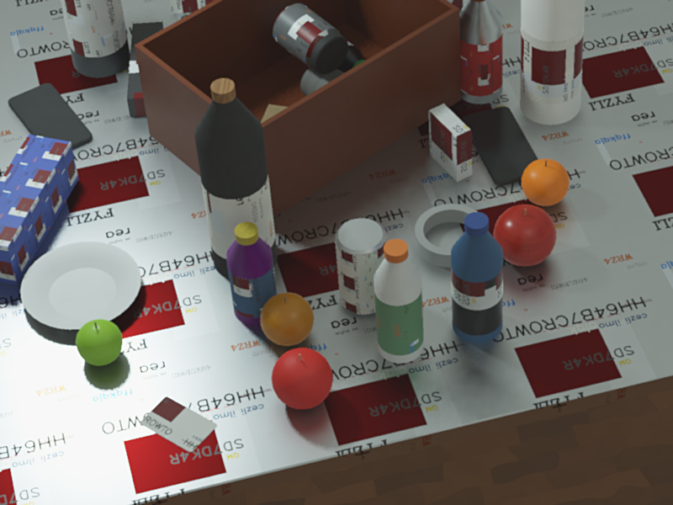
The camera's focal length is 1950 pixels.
Which one's nearer, the bottle seen at (477, 282) or the surface at (264, 67)?
=> the bottle seen at (477, 282)
What's the distance from my viewpoint to the surface at (198, 66) in metres?
=> 2.84 meters
Compute the depth of the box seen at (32, 200) in camera coordinates. [metres]
=> 2.67 meters
So how far away from us is the card seen at (178, 423) in this picture in metres?
=> 2.47 meters
I need to know which is nearer the camera, the surface at (275, 62) or the surface at (555, 373).
=> the surface at (555, 373)
distance from camera to the surface at (226, 502) in metres?
=> 3.27 meters
Depth to the surface at (258, 28), please. [metres]
=> 2.88 meters
